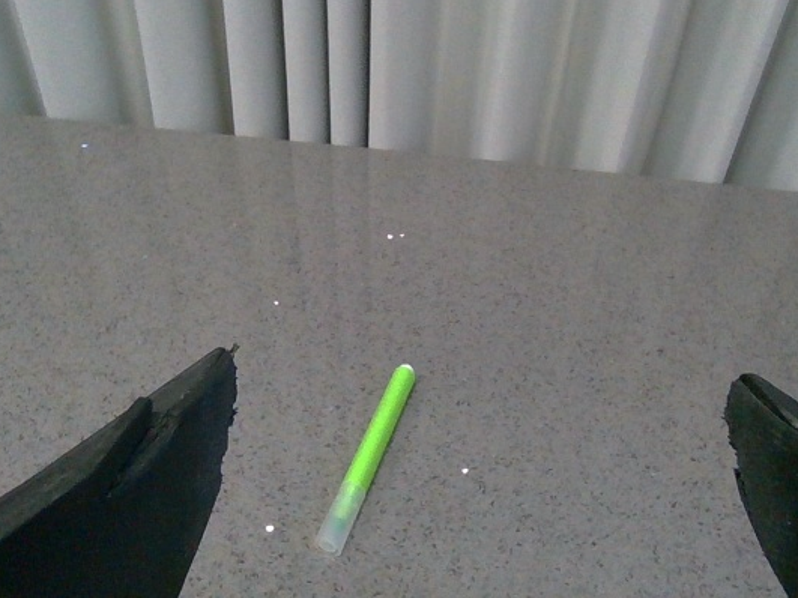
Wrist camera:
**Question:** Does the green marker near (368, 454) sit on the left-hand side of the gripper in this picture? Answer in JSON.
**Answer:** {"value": true}

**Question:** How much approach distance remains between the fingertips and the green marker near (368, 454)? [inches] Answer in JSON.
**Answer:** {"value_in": 6.4}

